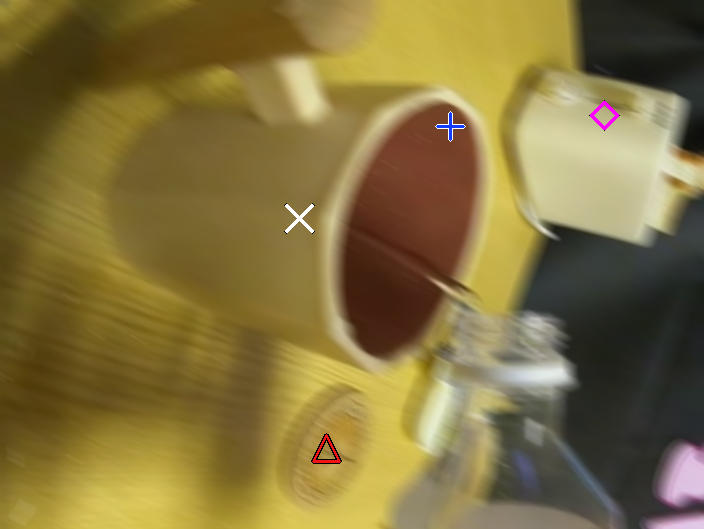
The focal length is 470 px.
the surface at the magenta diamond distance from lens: 38 cm
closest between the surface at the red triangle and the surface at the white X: the surface at the white X
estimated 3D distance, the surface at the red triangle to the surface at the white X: 22 cm
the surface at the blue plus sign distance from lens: 15 cm
